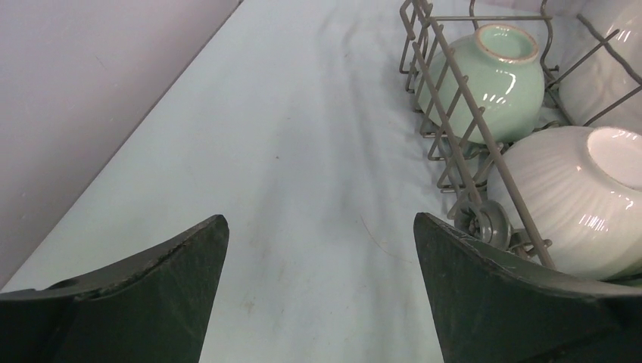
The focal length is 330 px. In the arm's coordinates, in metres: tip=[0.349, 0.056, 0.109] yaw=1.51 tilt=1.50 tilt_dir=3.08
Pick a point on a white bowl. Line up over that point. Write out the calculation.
White bowl: pixel (574, 164)
Where the gripper would land: (318, 289)
Gap right in the picture: about 0.167 m
Gap up in the picture: about 0.057 m
Picture right, in the arm's axes = (cos(yaw), sin(yaw)) = (cos(1.51), sin(1.51)) = (0.061, 0.998)
Picture up, in the arm's axes = (-sin(yaw), cos(yaw)) = (-0.998, 0.061)
Move = gap right * picture right + gap up * picture up = 0.167 * (0.061, 0.998) + 0.057 * (-0.998, 0.061) = (-0.047, 0.170) m
New position = tip + move = (0.349, 0.056) + (-0.047, 0.170) = (0.302, 0.226) m
Distance to move = sqrt((-0.047)^2 + 0.170^2) = 0.176 m
Lined up to begin with (within 0.02 m)? 0.176 >= 0.02, so no
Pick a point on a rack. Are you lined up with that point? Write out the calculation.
Rack: pixel (478, 213)
Where the gripper would land: (318, 289)
Gap right in the picture: about 0.084 m
Gap up in the picture: about 0.013 m
Picture right, in the arm's axes = (cos(yaw), sin(yaw)) = (cos(1.51), sin(1.51)) = (0.061, 0.998)
Picture up, in the arm's axes = (-sin(yaw), cos(yaw)) = (-0.998, 0.061)
Move = gap right * picture right + gap up * picture up = 0.084 * (0.061, 0.998) + 0.013 * (-0.998, 0.061) = (-0.008, 0.085) m
New position = tip + move = (0.349, 0.056) + (-0.008, 0.085) = (0.341, 0.141) m
Distance to move = sqrt((-0.008)^2 + 0.085^2) = 0.085 m
Lined up (within 0.02 m)? 0.085 >= 0.02, so no
